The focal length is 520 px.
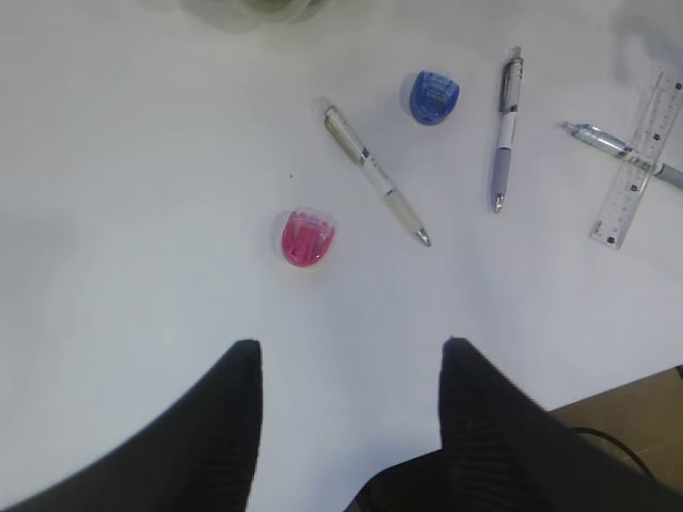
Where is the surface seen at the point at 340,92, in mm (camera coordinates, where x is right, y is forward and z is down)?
(-1, 437, -122)

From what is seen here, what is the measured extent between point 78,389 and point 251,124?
0.767 ft

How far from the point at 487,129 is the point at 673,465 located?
115.5cm

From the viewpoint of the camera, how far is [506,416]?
3.35 inches

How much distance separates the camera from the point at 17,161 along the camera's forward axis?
0.39 m

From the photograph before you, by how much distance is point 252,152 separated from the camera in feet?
1.37

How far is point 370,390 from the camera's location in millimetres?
406

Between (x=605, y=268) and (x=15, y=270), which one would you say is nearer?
(x=15, y=270)

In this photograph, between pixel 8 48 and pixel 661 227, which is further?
pixel 661 227

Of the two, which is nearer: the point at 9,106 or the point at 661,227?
the point at 9,106

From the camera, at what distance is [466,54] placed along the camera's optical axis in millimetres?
459

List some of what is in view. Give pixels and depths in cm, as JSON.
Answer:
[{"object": "pink sharpener", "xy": [305, 237], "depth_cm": 40.2}]

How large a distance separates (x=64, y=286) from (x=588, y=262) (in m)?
0.42

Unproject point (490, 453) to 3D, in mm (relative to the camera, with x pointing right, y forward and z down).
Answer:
(24, 87, 36)

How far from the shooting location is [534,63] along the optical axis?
0.47 m

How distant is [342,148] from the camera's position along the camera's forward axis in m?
0.43

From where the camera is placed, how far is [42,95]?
1.312 ft

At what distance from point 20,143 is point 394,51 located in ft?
0.99
